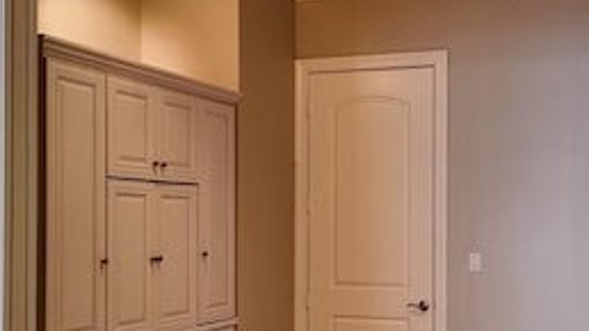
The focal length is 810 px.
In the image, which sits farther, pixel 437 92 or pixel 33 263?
pixel 437 92

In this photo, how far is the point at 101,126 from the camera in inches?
138

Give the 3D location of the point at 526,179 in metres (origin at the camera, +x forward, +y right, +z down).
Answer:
(4.57, 1.35, 0.08)

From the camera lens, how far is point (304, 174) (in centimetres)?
519

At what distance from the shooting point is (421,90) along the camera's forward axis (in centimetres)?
489

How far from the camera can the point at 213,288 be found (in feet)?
14.0

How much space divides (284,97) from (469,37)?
120 centimetres

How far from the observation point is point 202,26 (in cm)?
468

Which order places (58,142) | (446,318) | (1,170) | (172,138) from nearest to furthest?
(1,170) < (58,142) < (172,138) < (446,318)

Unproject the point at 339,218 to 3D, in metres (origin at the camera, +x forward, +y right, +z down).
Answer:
(5.10, 0.29, 0.33)

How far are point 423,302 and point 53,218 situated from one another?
239cm

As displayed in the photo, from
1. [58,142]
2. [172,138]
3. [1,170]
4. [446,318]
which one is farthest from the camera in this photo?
[446,318]

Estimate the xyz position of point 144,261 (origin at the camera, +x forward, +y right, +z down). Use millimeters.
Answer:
(3762, -667, 440)

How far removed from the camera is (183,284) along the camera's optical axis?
4035 mm

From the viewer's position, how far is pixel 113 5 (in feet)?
15.2

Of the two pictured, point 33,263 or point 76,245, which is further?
point 76,245

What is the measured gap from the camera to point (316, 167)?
17.0 feet

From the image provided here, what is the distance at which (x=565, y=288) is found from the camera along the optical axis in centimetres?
443

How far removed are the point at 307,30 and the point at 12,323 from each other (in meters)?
3.69

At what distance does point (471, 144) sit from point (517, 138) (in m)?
0.28

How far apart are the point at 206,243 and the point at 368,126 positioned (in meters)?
1.37

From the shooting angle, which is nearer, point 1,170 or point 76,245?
point 1,170

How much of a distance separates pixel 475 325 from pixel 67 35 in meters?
2.74
